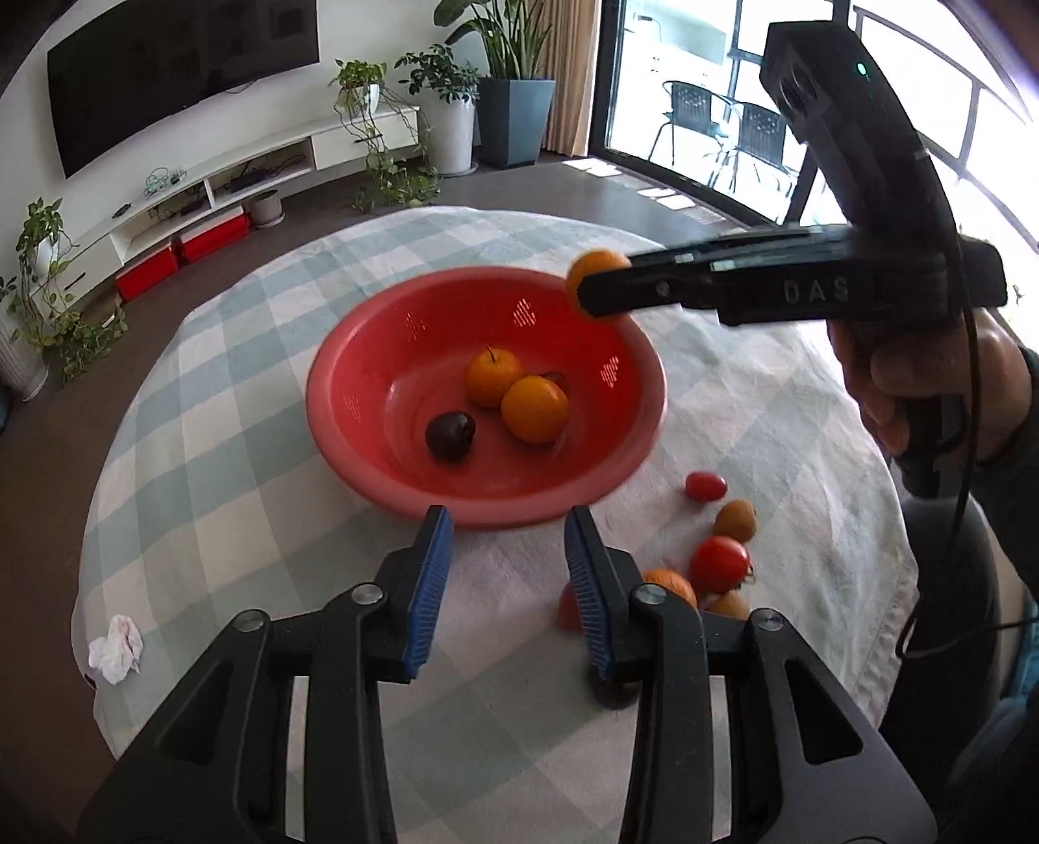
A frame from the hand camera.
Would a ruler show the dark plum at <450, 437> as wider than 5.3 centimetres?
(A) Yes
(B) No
(B)
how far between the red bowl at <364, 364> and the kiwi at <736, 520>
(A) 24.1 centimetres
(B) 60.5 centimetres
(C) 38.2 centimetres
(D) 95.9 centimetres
(A)
